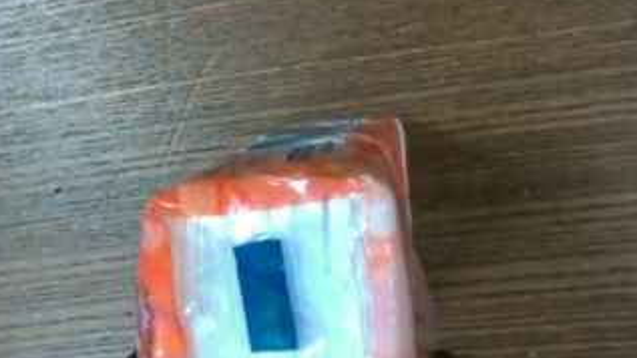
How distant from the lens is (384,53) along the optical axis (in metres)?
0.13

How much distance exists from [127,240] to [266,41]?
5.4 cm

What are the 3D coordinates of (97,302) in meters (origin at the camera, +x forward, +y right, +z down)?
(0.149, -0.051, 0.028)

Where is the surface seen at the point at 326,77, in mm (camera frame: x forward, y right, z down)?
(136, 2, -21)

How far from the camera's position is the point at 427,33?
0.13m

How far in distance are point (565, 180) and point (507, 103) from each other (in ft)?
0.06

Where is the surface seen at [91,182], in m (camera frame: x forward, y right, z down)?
(0.145, -0.051, 0.001)

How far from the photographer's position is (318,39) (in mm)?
135

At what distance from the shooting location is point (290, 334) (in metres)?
0.07

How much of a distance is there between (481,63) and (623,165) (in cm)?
3.5

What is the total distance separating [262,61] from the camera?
0.14m

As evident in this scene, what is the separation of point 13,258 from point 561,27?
0.428ft

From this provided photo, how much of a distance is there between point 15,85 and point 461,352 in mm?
114

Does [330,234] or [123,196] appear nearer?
[330,234]

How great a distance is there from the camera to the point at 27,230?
149 millimetres

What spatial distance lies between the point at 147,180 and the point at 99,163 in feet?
0.04

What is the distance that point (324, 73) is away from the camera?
136 mm

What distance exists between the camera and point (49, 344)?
152 millimetres

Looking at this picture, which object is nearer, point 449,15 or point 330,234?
point 330,234

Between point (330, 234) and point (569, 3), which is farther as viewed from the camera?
point (569, 3)

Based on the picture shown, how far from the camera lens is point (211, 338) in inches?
2.66
